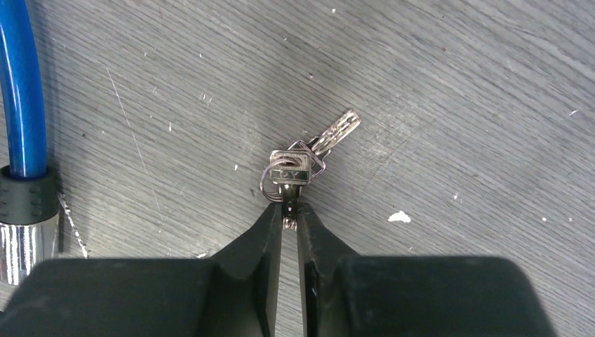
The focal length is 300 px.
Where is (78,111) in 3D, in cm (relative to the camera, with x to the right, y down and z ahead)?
(-9.9, -2.8, 13.7)

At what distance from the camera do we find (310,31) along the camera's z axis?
0.387ft

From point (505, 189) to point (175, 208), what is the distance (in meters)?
0.16

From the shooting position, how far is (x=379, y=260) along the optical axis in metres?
0.03

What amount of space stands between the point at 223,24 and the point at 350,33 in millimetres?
50

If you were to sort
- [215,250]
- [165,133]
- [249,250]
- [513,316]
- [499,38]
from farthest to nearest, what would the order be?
[215,250] → [165,133] → [499,38] → [249,250] → [513,316]

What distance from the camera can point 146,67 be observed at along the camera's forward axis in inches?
5.02

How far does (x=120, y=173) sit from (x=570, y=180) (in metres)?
0.21

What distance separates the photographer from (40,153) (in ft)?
0.44

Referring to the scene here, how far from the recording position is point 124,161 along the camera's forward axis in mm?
146

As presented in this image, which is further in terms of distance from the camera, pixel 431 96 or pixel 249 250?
pixel 431 96

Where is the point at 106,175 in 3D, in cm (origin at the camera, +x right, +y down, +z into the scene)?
(-9.3, 0.2, 15.0)

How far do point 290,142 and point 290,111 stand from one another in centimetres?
1.4

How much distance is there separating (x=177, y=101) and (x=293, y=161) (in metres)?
0.06

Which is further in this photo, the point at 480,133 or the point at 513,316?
the point at 480,133

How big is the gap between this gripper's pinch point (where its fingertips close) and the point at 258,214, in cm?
1.5

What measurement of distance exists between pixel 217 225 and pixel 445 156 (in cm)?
11.5

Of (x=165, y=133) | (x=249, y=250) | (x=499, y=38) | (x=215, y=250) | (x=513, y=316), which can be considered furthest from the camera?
(x=215, y=250)

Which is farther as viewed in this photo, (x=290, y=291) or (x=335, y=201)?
(x=290, y=291)

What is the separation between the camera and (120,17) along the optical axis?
12.1cm

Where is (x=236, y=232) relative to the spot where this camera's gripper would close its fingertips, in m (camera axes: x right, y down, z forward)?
(-0.027, 0.013, 0.009)

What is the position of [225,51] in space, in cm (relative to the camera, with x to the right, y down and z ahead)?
(-2.8, -4.9, 12.3)

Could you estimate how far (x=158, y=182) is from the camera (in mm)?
149

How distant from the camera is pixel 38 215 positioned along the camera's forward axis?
0.458 feet

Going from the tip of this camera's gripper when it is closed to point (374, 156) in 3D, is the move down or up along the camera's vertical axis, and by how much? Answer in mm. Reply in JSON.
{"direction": "up", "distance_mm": 25}

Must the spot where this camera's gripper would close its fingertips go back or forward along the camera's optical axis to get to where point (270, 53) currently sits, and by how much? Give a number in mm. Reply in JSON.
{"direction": "back", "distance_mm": 27}

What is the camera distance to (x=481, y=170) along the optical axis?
0.14 m
